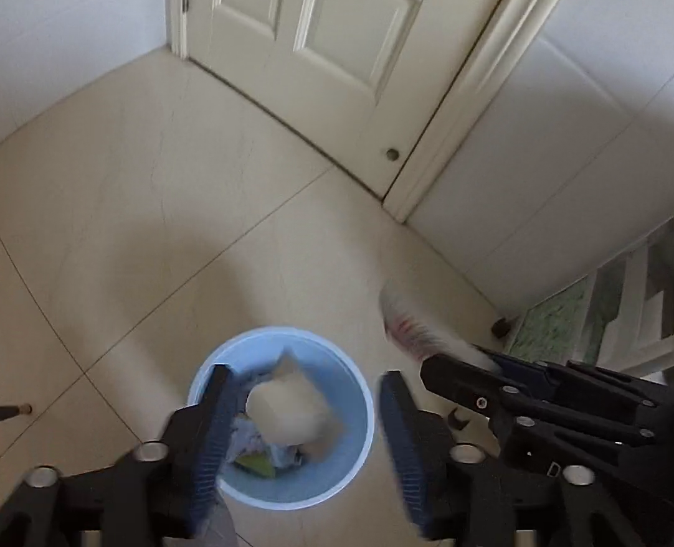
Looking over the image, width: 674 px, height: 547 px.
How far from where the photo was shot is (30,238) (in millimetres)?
687

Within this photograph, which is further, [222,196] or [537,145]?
[222,196]

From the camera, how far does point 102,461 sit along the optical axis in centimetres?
56.6

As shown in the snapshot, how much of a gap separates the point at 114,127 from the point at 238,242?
19.55 inches

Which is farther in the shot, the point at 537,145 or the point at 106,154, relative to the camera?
the point at 106,154

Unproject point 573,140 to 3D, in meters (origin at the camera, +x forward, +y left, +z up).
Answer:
(0.606, -0.443, 0.242)

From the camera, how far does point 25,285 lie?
0.643m

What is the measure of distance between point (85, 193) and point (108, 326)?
34.1cm

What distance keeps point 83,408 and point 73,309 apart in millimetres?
203

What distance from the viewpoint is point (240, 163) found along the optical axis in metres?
0.926

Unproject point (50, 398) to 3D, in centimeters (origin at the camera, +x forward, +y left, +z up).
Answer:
(57.5, 54.0, -24.2)

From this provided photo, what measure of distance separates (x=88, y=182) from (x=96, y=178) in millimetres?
21

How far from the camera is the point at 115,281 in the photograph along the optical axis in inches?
28.14

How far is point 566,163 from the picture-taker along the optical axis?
2.111 feet

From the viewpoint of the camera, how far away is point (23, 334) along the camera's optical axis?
60.5cm

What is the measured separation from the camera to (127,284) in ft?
2.368

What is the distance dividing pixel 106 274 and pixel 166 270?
0.131 meters

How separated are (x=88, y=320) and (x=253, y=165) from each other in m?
0.537

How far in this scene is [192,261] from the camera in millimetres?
784

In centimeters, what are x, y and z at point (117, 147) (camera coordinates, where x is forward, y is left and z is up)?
(85.0, 55.1, 32.2)
